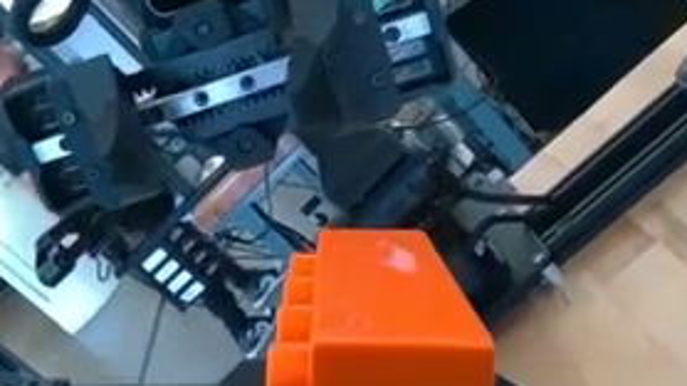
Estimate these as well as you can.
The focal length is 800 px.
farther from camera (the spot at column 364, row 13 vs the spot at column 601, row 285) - the spot at column 601, row 285
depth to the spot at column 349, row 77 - 31.3 cm
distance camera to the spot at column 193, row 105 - 34.4 cm
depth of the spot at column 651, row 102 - 66.4 cm
